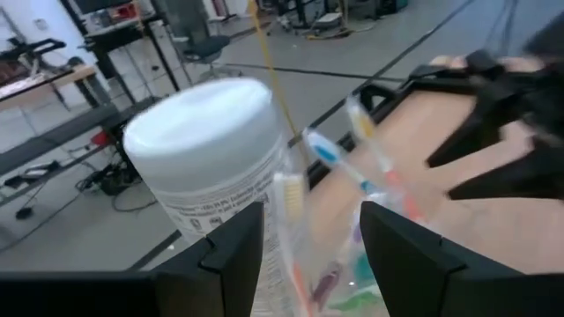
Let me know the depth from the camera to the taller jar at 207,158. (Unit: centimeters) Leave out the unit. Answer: 16.2
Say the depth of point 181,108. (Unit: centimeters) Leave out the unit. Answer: 20.5
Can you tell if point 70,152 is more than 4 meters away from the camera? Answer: nope
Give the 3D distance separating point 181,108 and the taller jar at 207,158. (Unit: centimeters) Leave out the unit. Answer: 6.4
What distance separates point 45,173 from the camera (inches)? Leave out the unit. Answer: 82.4
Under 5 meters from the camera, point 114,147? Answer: yep
